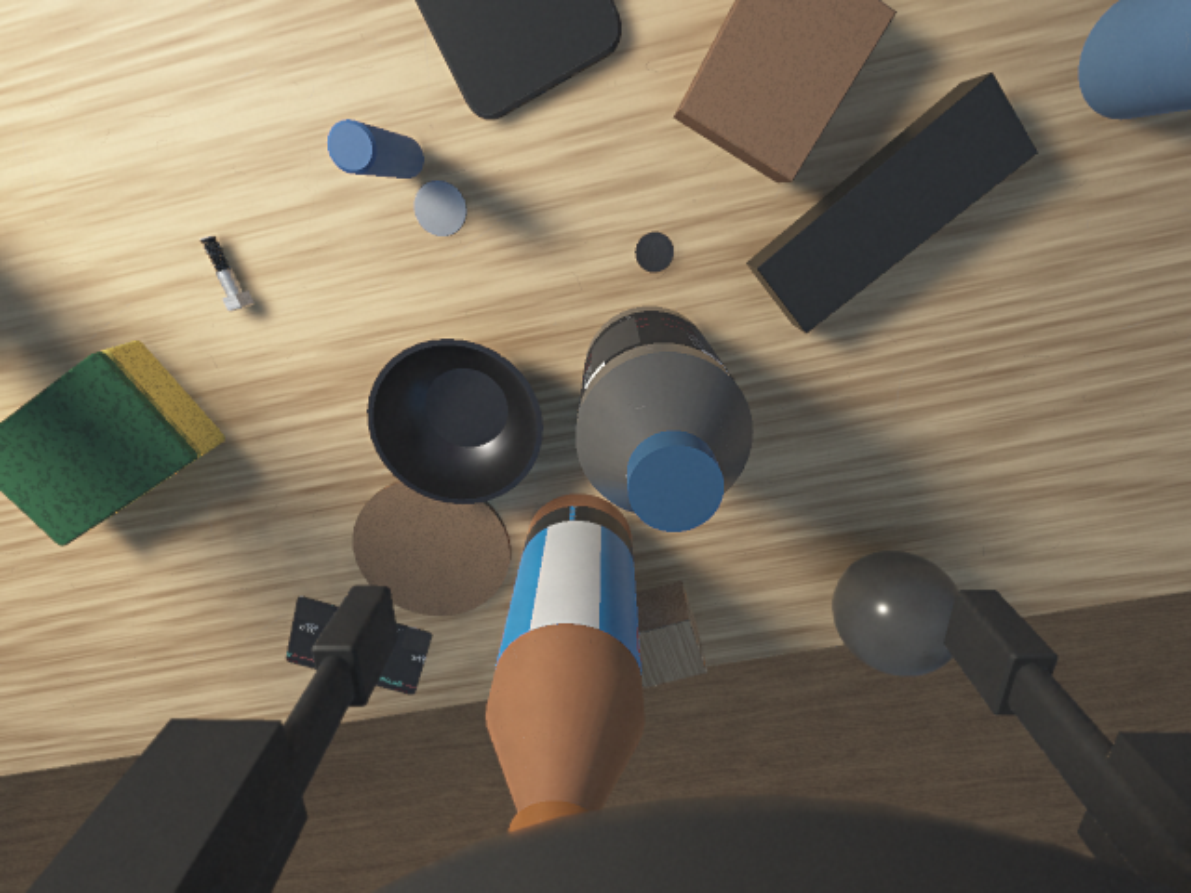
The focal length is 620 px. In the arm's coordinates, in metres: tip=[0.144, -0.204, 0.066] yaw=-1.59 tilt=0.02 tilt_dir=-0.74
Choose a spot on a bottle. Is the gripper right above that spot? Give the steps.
Bottle: pixel (661, 419)
Where the gripper would land: (639, 416)
Gap right in the picture ≈ 0.007 m
Gap up in the picture ≈ 0.000 m
Picture right, in the arm's axes = (cos(yaw), sin(yaw)) = (cos(-1.59), sin(-1.59)) = (-0.019, -1.000)
Picture up, in the arm's axes = (-sin(yaw), cos(yaw)) = (1.000, -0.019)
Move = gap right · picture right + gap up · picture up = 0.007 · (-0.019, -1.000) + 0.000 · (1.000, -0.019) = (0.000, -0.007) m
Target = tip + move = (0.144, -0.204) + (0.000, -0.007) = (0.144, -0.211) m
Distance to move = √(0.000² + (-0.007)²) = 0.007 m
Lined up (within 0.02 m)? 0.007 < 0.02, so yes
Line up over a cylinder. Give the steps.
Cylinder: pixel (373, 151)
Where the gripper would land: (639, 416)
Gap right in the picture ≈ -0.097 m
Gap up in the picture ≈ 0.086 m
Picture right, in the arm's axes = (cos(yaw), sin(yaw)) = (cos(-1.59), sin(-1.59)) = (-0.019, -1.000)
Picture up, in the arm's axes = (-sin(yaw), cos(yaw)) = (1.000, -0.019)
Move = gap right · picture right + gap up · picture up = -0.097 · (-0.019, -1.000) + 0.086 · (1.000, -0.019) = (0.088, 0.095) m
Target = tip + move = (0.144, -0.204) + (0.088, 0.095) = (0.232, -0.109) m
Distance to move = √(0.088² + 0.095²) = 0.129 m
Lined up before moving (within 0.02 m)? 0.129 ≥ 0.02, so no
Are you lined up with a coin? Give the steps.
Coin: pixel (654, 252)
Where the gripper would land: (639, 416)
Gap right in the picture ≈ 0.012 m
Gap up in the picture ≈ 0.043 m
Picture right, in the arm's axes = (cos(yaw), sin(yaw)) = (cos(-1.59), sin(-1.59)) = (-0.019, -1.000)
Picture up, in the arm's axes = (-sin(yaw), cos(yaw)) = (1.000, -0.019)
Move = gap right · picture right + gap up · picture up = 0.012 · (-0.019, -1.000) + 0.043 · (1.000, -0.019) = (0.043, -0.013) m
Target = tip + move = (0.144, -0.204) + (0.043, -0.013) = (0.187, -0.217) m
Distance to move = √(0.043² + (-0.013)²) = 0.045 m
Lined up (within 0.02 m)? 0.045 ≥ 0.02, so no
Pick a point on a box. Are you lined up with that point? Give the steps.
Box: pixel (780, 77)
Where the gripper would land: (639, 416)
Gap right in the picture ≈ 0.061 m
Gap up in the picture ≈ 0.113 m
Picture right, in the arm's axes = (cos(yaw), sin(yaw)) = (cos(-1.59), sin(-1.59)) = (-0.019, -1.000)
Picture up, in the arm's axes = (-sin(yaw), cos(yaw)) = (1.000, -0.019)
Move = gap right · picture right + gap up · picture up = 0.061 · (-0.019, -1.000) + 0.113 · (1.000, -0.019) = (0.112, -0.063) m
Target = tip + move = (0.144, -0.204) + (0.112, -0.063) = (0.256, -0.267) m
Distance to move = √(0.112² + (-0.063)²) = 0.129 m
Lined up (within 0.02 m)? 0.129 ≥ 0.02, so no
